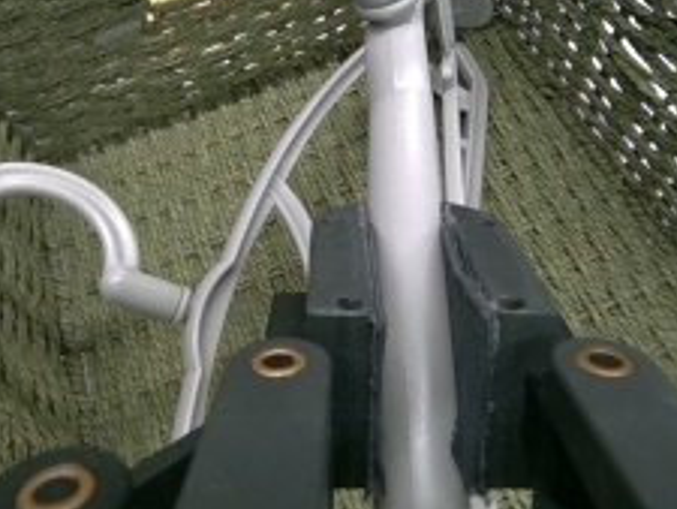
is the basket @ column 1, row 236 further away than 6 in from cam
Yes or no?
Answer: Yes
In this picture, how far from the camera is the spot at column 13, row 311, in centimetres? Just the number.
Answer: 24.2
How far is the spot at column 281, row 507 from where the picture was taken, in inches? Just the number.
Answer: 2.1
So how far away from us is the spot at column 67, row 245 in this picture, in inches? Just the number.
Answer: 12.0
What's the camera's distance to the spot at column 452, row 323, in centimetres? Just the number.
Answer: 9.4
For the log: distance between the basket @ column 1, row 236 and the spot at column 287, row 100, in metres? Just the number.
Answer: 0.150
